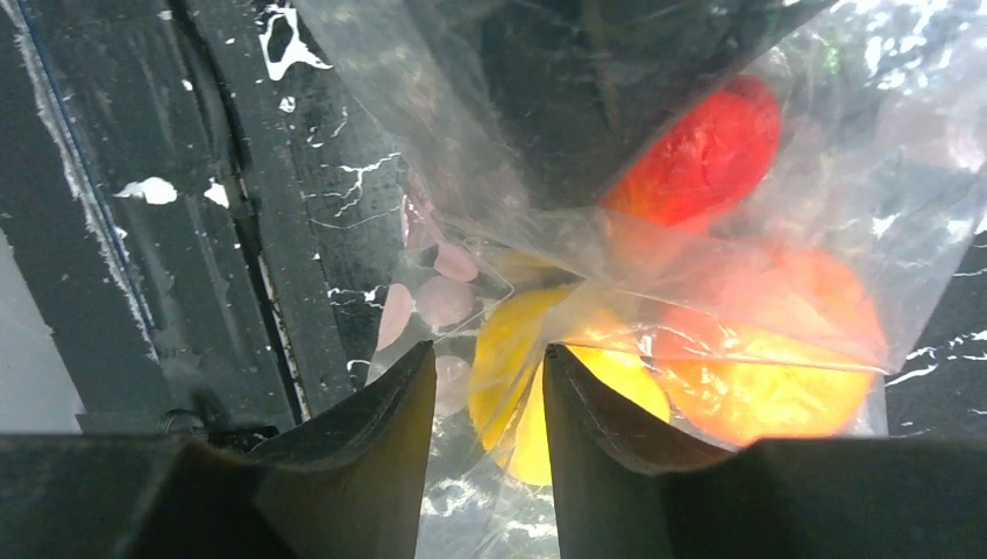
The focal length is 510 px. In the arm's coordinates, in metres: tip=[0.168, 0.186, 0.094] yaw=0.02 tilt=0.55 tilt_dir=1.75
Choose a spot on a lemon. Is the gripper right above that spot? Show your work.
Lemon: pixel (505, 381)
Where the gripper would land: (502, 279)
Offset right in the picture ≈ 0.003 m
Offset up in the picture ≈ -0.031 m
Picture right, in the arm's axes = (cos(yaw), sin(yaw)) = (cos(0.02), sin(0.02)) = (1.000, 0.020)
Picture up, in the arm's axes = (-sin(yaw), cos(yaw)) = (-0.020, 1.000)
Move = offset right × picture right + offset up × picture up = 0.003 × (1.000, 0.020) + (-0.031) × (-0.020, 1.000) = (0.004, -0.031) m
Goal = tip + move = (0.168, 0.186) + (0.004, -0.031) = (0.172, 0.155) m
Length of the move = √(0.004² + (-0.031)²) = 0.031 m
Lined up (within 0.02 m)? 0.031 ≥ 0.02, so no
